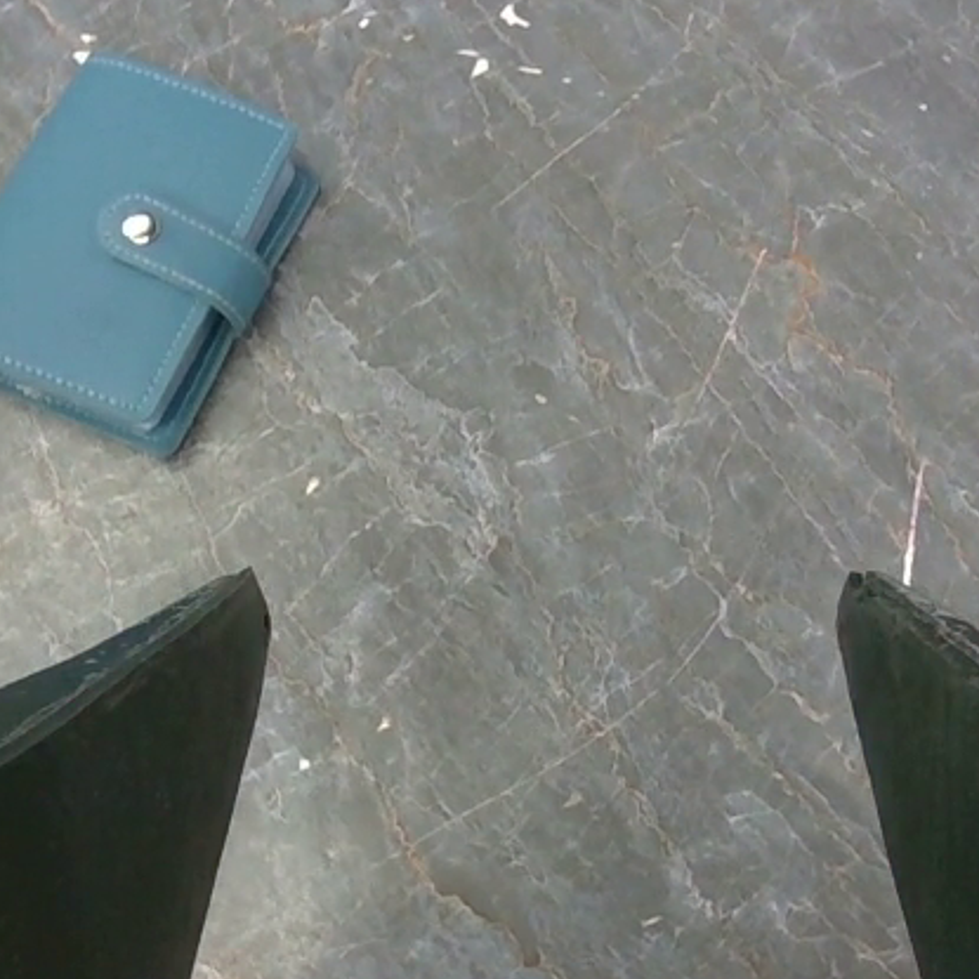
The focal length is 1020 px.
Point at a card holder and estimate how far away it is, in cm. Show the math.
Location: (112, 274)
Endpoints: (37, 404), (215, 90)
Apparent size = sqrt((215 - 37)^2 + (404 - 90)^2) = 361 px
Real size ≈ 10.7 cm
Depth = focal length * real size / apparent size = 1020 * 10.7 / 361 = 30.2 cm
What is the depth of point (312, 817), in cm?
27.8
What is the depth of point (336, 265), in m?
0.323
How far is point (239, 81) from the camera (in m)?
0.335
